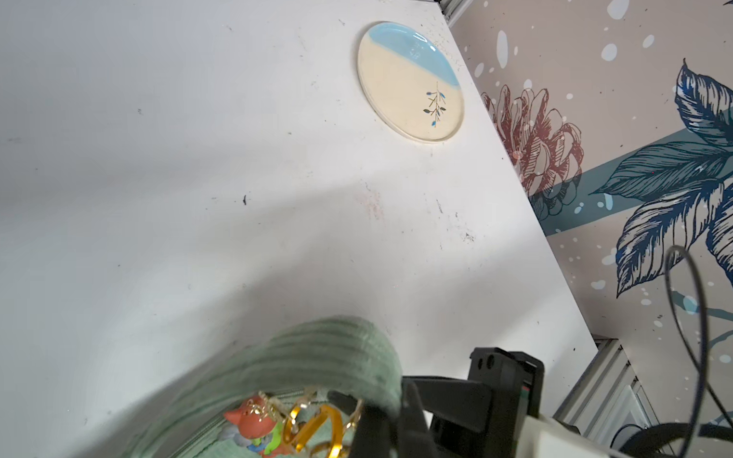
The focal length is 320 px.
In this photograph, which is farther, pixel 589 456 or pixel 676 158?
pixel 676 158

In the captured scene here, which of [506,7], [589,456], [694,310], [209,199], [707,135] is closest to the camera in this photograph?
[589,456]

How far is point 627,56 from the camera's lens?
464 mm

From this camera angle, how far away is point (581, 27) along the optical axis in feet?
1.650

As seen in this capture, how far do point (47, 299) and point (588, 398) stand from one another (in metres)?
0.697

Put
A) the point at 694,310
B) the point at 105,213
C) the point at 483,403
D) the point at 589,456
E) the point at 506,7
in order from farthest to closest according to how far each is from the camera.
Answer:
the point at 506,7
the point at 694,310
the point at 105,213
the point at 483,403
the point at 589,456

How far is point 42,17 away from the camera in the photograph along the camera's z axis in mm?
326

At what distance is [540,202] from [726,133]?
0.968ft

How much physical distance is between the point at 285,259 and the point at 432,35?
49.3 cm

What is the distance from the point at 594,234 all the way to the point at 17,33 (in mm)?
820

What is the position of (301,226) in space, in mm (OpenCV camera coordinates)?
(-73, -4, 385)

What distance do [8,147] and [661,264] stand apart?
0.834 m

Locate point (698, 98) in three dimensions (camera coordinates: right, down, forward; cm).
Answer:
(47.2, -17.4, 41.3)

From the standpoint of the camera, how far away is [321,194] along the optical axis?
40.7 centimetres

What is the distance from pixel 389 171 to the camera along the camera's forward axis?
0.463 metres

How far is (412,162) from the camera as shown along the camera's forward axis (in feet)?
1.602

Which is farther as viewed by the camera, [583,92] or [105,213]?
[583,92]

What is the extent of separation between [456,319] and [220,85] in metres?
0.407

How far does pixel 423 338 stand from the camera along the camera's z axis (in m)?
0.418

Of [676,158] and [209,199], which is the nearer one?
[209,199]

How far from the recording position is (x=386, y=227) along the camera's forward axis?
437mm

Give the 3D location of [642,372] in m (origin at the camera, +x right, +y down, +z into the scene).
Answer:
(0.529, 0.257, 0.590)

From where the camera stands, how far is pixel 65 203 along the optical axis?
0.298 meters
